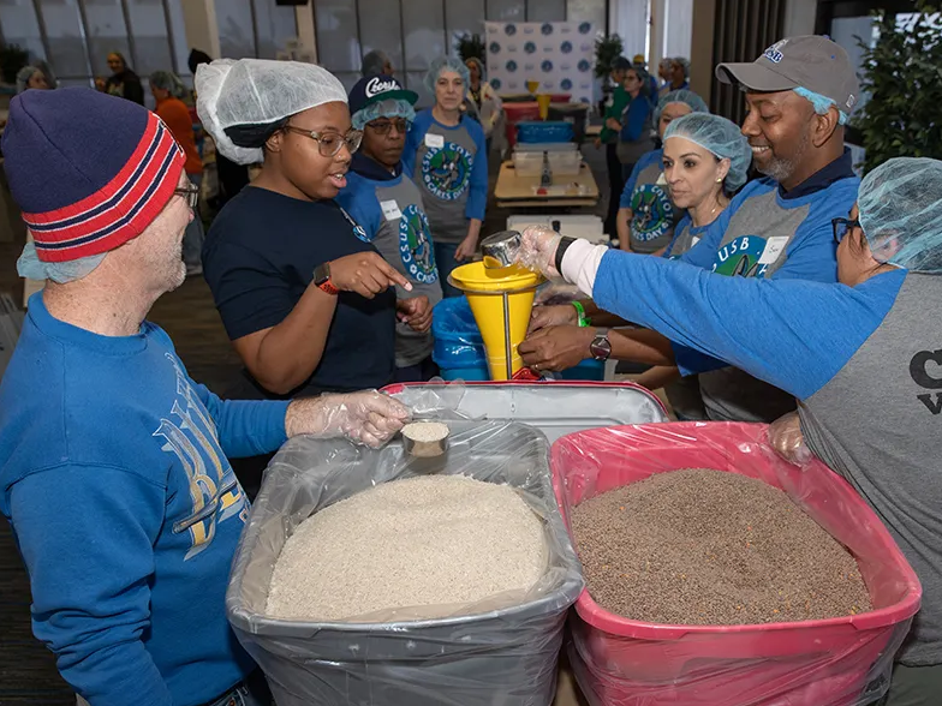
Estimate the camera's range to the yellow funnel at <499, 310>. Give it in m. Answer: Depth: 2.05 m.
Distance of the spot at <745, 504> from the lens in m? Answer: Around 1.55 m.
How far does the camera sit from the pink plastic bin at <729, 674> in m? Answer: Depth: 1.25 m.
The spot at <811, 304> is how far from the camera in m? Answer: Looks like 1.47 m.
